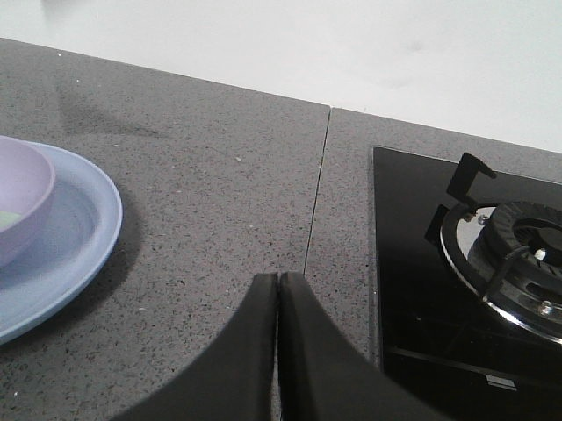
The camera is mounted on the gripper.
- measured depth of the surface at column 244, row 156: 18.4 inches
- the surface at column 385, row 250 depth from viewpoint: 14.5 inches
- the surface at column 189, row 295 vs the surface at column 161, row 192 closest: The surface at column 189, row 295
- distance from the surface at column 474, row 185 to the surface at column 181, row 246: 11.7 inches
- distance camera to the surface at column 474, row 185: 17.7 inches
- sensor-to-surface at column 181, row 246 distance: 13.6 inches
